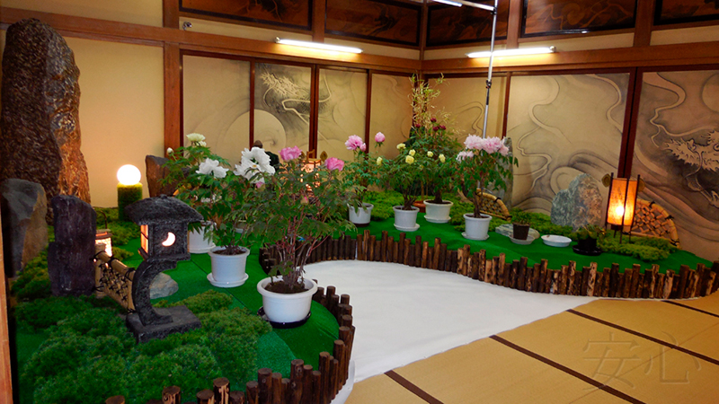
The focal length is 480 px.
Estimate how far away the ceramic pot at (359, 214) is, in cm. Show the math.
Opposite edges: (348, 214), (371, 214)
Real size ≈ 26.6 cm
Apparent size = 371 - 348 = 23 px
Depth = focal length × real size / apparent size = 480 × 26.6 / 23 = 555.1 cm
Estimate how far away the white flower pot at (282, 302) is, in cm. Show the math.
Opposite edges: (256, 288), (317, 288)
Real size ≈ 35.9 cm
Apparent size = 317 - 256 = 61 px
Depth = focal length × real size / apparent size = 480 × 35.9 / 61 = 282.5 cm
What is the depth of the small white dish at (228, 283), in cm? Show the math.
Opposite edges: (206, 278), (248, 278)
Real size ≈ 29.9 cm
Apparent size = 248 - 206 = 42 px
Depth = focal length × real size / apparent size = 480 × 29.9 / 42 = 341.7 cm
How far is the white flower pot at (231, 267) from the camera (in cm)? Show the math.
Opposite edges: (207, 276), (248, 276)
Real size ≈ 29.5 cm
Apparent size = 248 - 207 = 41 px
Depth = focal length × real size / apparent size = 480 × 29.5 / 41 = 345.4 cm
